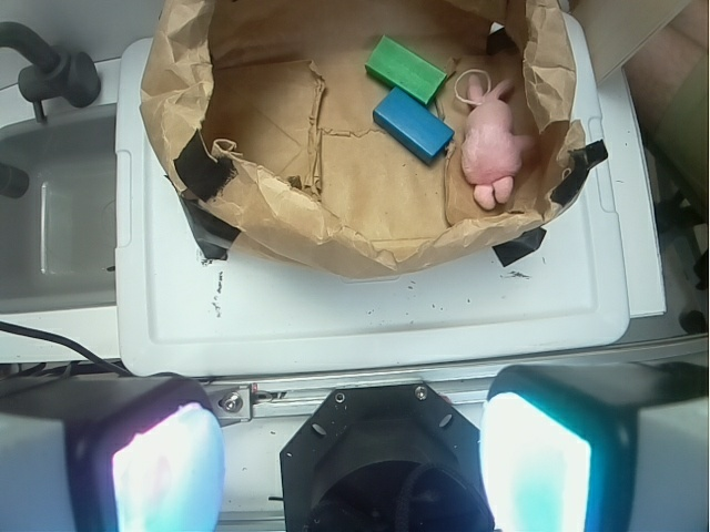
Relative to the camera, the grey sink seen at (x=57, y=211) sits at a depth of 32.6cm.
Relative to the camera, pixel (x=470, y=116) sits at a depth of 28.4cm.
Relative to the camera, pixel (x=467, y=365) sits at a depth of 28.7cm.
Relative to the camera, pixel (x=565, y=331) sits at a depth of 28.5cm.
